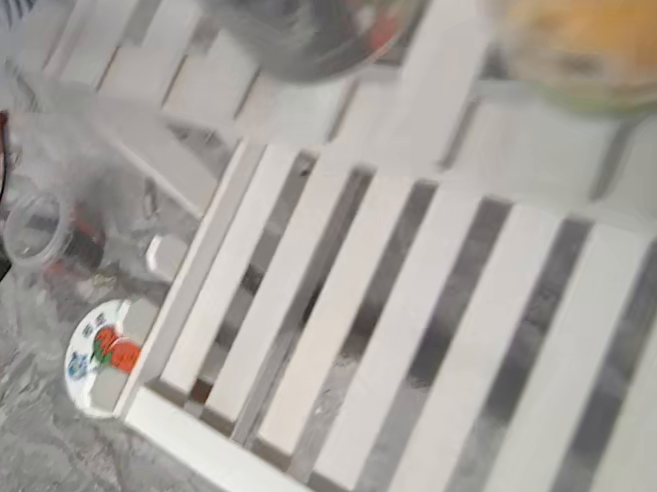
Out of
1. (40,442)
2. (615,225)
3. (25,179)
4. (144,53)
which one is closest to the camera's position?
(615,225)

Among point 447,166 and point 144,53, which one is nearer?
point 447,166

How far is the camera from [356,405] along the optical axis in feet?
1.03

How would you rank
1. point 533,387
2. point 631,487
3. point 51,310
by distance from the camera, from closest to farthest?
point 631,487, point 533,387, point 51,310

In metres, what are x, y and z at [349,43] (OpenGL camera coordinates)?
(0.003, 0.049, -0.183)

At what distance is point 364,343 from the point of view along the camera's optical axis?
0.34 metres

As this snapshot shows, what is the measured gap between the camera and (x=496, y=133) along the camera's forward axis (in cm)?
17.8

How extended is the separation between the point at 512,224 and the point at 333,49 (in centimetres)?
16.4

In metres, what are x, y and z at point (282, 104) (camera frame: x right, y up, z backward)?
(-0.015, 0.039, -0.201)

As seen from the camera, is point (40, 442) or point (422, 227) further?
point (40, 442)

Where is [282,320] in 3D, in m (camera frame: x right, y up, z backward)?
(-0.025, -0.034, -0.341)

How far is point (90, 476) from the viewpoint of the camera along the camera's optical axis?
0.49 meters

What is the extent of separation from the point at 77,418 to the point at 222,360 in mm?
218

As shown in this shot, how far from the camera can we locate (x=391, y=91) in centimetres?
19.0

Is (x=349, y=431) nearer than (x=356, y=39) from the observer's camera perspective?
No

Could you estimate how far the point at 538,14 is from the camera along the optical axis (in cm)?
13.2

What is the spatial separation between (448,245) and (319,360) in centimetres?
7.5

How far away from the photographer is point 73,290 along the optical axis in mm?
558

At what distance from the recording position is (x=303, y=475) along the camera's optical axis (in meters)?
0.32

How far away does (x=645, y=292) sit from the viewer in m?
0.30

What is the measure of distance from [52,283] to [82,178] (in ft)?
0.33

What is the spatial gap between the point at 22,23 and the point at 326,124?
71.4 cm

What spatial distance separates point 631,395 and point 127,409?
0.703ft
